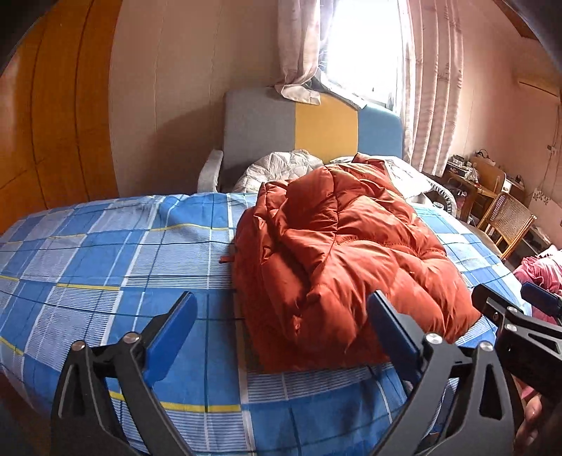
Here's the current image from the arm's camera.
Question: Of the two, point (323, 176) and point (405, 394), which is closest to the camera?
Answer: I'd say point (405, 394).

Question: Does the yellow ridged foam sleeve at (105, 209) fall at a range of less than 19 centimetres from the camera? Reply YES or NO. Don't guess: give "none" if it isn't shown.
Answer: none

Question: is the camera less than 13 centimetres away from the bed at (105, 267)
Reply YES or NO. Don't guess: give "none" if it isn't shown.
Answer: NO

